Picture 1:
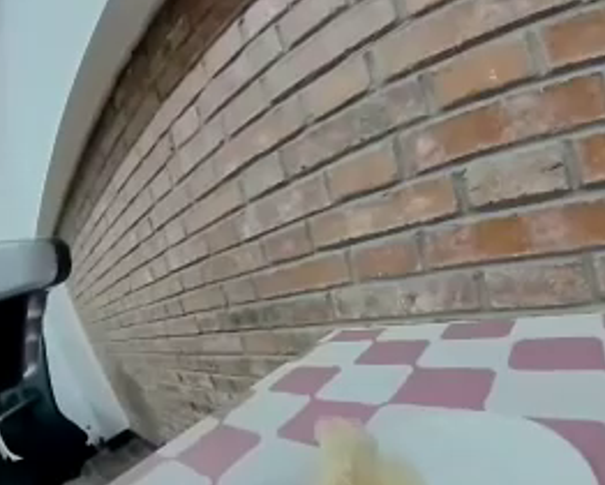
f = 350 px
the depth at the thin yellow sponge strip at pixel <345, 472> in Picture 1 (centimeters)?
10
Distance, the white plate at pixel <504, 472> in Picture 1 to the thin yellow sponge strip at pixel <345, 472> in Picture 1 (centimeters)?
12
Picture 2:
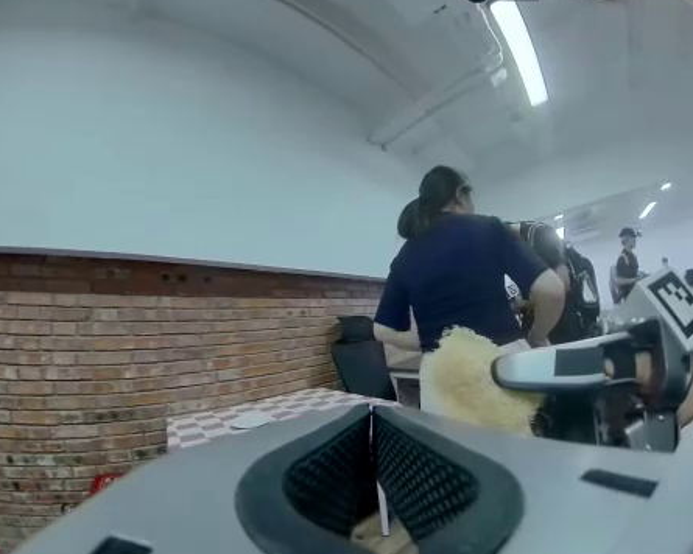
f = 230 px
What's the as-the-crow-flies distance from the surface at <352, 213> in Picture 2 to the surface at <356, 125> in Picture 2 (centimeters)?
106
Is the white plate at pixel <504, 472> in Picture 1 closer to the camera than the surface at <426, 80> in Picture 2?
Yes.
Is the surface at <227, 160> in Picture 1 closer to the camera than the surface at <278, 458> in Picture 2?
No.
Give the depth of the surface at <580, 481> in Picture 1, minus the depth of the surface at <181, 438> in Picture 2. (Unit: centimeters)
-51
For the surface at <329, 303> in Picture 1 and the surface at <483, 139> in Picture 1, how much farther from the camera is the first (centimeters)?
21
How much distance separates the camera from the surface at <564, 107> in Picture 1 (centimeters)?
29
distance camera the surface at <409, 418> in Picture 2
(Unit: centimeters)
9
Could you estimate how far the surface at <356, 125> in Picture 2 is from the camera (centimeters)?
207
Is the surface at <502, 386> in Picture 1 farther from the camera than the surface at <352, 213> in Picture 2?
No.
